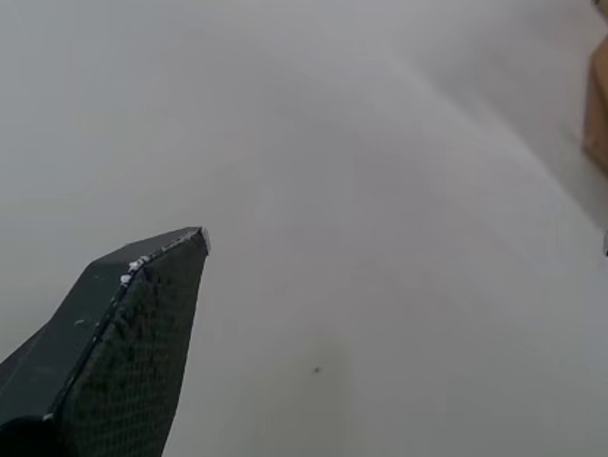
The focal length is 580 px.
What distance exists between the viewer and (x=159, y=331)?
8.0cm

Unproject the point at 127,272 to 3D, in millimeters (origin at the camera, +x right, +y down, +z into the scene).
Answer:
(-22, 5, 73)

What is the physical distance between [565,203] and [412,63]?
0.069 m

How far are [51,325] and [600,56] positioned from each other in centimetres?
21.7

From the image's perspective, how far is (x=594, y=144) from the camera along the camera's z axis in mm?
193

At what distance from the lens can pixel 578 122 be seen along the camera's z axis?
0.643 feet

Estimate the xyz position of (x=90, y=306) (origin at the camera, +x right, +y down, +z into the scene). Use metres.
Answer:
(-0.025, 0.009, 0.069)

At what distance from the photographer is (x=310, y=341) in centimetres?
13.8

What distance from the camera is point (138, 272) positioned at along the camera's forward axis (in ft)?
0.243

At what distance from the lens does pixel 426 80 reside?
0.618 feet

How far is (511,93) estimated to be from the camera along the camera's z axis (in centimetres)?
19.5

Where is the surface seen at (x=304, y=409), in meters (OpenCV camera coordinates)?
(0.000, 0.040, 0.129)

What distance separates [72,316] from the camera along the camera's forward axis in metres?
0.067

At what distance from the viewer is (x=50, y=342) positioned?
6.4 cm
